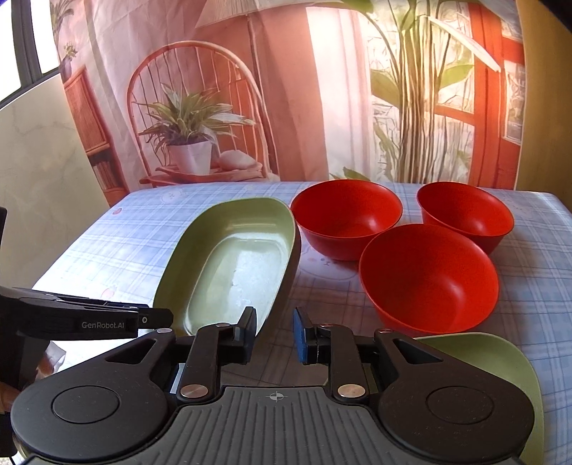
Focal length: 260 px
Question: please estimate depth for the surface at <360, 322>
Answer in millimetres. No need to be exact.
Answer: It's 211 millimetres away.

Question: The surface at <133, 188> nearer to the lens than the surface at <234, 279>? Write 1 for yes and 0 for no.
Answer: 0

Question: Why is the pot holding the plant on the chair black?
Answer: It isn't black; the pot is white.

Question: Distance of the printed backdrop located at <286, 89> from the lens? Answer in millimetres. No need to be exact.
Answer: The camera is 435 millimetres from the printed backdrop located at <286, 89>.

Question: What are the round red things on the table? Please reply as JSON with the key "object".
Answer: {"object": "bowls"}

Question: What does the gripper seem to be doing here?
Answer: Handling a green dish

